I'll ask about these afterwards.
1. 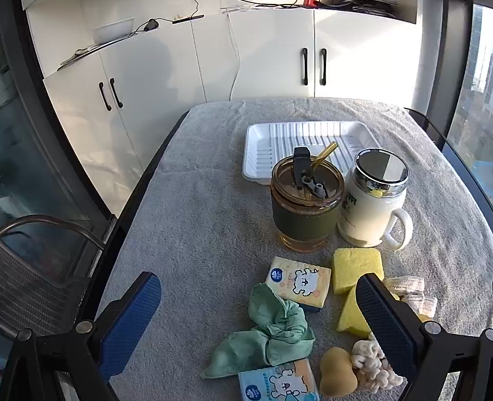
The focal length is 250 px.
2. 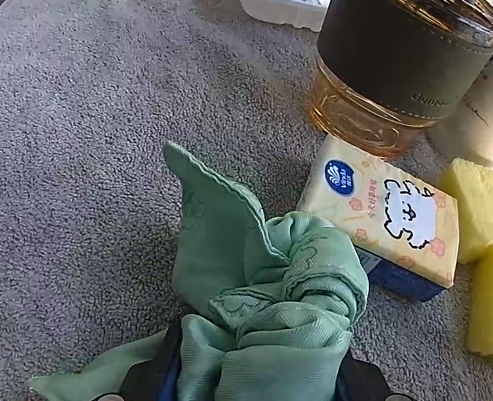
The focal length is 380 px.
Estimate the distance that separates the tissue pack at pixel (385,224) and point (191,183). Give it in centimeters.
8.0 centimetres
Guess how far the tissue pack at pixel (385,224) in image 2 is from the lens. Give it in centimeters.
14.7 centimetres
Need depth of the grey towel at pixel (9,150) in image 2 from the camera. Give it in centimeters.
16.4 centimetres
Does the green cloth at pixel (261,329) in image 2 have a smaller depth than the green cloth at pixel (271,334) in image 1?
yes
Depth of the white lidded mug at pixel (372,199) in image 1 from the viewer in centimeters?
25.9 centimetres
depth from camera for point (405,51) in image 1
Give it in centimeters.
57.5 centimetres
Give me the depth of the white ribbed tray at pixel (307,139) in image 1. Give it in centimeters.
51.9 centimetres
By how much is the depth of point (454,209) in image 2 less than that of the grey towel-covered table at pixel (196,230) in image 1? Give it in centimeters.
21.5 centimetres
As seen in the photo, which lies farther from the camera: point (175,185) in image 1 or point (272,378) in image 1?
point (175,185) in image 1
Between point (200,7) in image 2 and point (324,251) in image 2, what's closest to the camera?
point (324,251) in image 2
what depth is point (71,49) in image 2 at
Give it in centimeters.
22.3 centimetres
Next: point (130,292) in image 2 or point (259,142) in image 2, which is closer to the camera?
point (130,292) in image 2
